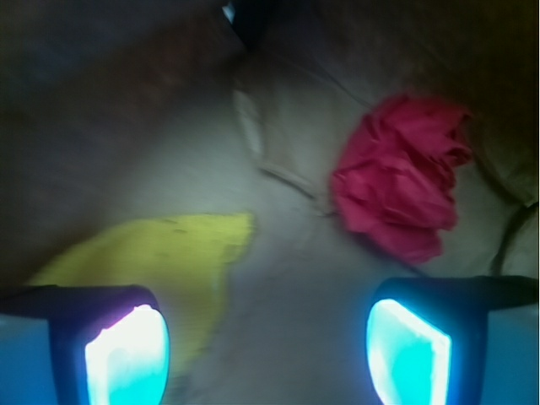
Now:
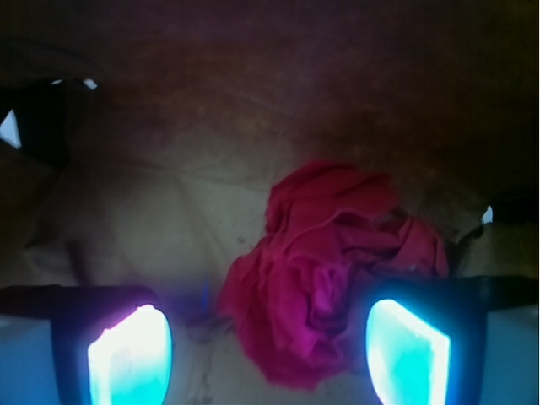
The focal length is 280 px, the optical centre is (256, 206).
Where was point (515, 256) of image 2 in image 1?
out of view
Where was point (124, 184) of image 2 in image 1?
[295, 80]
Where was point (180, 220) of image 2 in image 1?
[327, 123]
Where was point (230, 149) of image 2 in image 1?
[384, 81]
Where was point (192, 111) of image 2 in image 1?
[371, 41]
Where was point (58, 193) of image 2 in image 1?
[243, 69]
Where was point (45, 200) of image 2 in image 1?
[231, 70]
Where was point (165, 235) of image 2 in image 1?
[314, 130]
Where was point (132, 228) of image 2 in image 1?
[292, 115]
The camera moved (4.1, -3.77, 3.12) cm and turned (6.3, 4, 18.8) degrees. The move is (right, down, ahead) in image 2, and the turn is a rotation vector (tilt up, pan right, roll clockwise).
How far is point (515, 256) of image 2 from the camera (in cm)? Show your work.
In image 1: out of view, so can't triangulate
Depth ≈ 8.3 cm
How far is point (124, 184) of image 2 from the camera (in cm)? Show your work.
In image 1: (295, 80)
Lens distortion: small
Corrected for the turn = (295, 80) rotated by (-6.3, -4, -18.8) degrees = (239, 113)
Disparity in x = 239 − 124 = 115 px
Pixels from centre = 239 − 256 = -17 px
Depth = (focal length × move right − pixels from centre × move ahead) / disparity = (280 × 4.1 − (-17) × 3.12) / 115 = (1148 − (-53.04)) / 115 = 1201.04 / 115 = 10.4 cm
